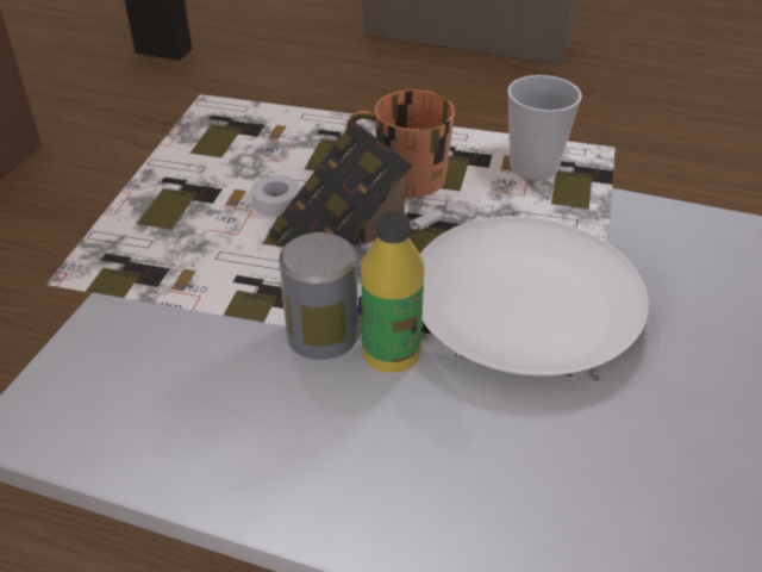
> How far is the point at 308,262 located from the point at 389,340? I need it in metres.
0.107 metres
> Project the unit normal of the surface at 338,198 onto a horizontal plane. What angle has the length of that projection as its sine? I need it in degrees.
41 deg
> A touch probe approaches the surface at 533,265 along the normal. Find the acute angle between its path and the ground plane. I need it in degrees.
90 deg
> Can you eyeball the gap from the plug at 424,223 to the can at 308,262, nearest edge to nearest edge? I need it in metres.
0.164 metres
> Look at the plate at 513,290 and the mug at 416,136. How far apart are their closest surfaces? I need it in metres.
0.101 metres
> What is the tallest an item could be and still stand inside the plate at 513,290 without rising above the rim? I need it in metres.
0.026 metres
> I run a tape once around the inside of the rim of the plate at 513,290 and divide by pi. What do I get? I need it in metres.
0.244 metres
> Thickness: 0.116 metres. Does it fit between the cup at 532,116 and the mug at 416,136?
No
